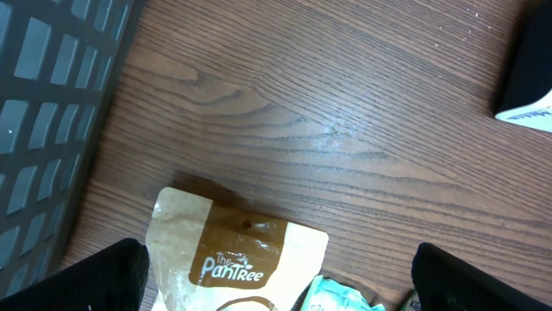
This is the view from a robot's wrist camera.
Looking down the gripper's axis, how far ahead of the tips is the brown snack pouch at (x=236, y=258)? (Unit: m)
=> 0.097
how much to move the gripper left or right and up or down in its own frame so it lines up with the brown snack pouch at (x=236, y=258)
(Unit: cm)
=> left: 3.2, down: 10.3
